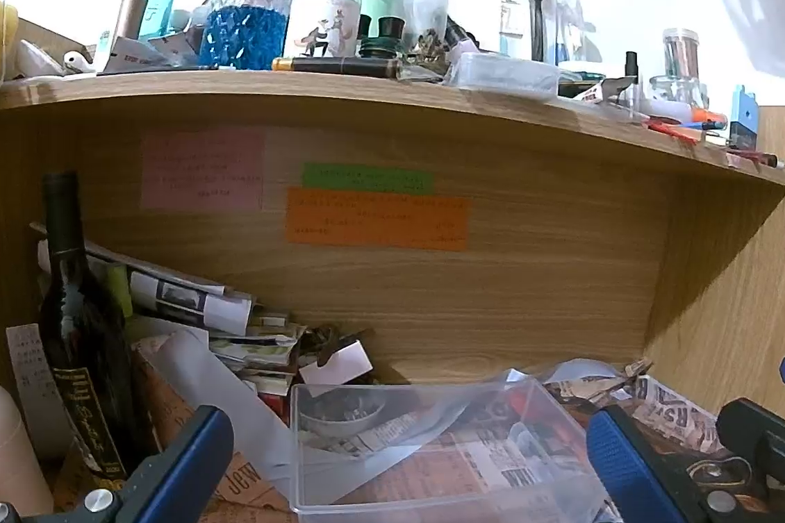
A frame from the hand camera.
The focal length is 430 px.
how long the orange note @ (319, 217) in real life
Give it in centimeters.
20.7 cm
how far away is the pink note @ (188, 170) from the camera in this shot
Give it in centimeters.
41.3 cm
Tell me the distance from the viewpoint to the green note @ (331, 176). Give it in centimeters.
45.0 cm
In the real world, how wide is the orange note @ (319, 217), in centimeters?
6.1 cm
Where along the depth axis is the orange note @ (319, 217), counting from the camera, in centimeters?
46.0 cm
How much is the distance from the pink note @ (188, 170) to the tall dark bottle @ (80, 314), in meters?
0.238 m
